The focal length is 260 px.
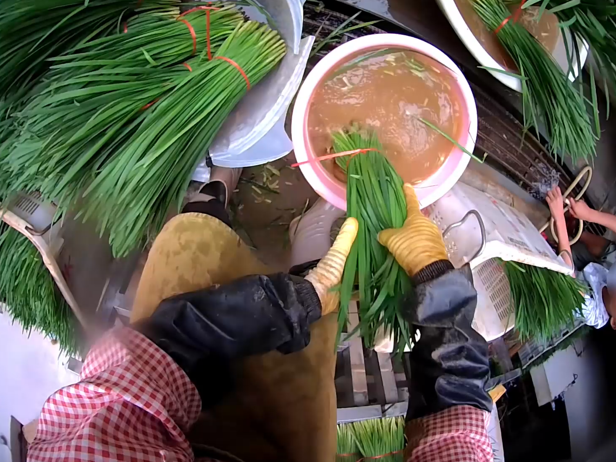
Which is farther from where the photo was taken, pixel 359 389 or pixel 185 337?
pixel 359 389

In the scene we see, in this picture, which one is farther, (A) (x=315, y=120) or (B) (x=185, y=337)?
(A) (x=315, y=120)

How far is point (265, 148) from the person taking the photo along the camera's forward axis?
0.42 m

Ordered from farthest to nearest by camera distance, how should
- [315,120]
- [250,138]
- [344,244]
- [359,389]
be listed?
[359,389] > [315,120] > [250,138] > [344,244]

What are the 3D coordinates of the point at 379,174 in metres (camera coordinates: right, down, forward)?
(0.116, -0.092, 0.400)

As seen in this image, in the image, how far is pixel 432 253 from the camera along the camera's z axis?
29.8 centimetres

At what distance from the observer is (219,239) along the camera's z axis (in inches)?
15.34

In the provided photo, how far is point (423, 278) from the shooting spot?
11.23 inches

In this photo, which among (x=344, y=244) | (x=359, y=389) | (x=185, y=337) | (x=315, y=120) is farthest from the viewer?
(x=359, y=389)

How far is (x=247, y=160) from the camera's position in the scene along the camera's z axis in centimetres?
42.1

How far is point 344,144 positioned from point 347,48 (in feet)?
0.61

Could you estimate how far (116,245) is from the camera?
36.9 centimetres

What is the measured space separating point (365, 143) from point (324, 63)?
6.67 inches

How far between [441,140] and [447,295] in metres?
0.38

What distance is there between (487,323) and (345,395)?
2.325ft

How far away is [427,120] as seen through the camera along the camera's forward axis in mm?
474

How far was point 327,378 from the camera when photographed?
40.4 centimetres

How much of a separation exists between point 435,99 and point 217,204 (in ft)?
1.64

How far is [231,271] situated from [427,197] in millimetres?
429

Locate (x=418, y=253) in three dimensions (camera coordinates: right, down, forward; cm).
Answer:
(13.9, 2.8, 30.1)

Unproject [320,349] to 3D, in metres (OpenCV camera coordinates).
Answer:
(0.022, 0.212, 0.424)

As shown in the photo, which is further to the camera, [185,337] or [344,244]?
[344,244]

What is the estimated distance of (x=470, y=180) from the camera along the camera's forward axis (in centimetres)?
72.6
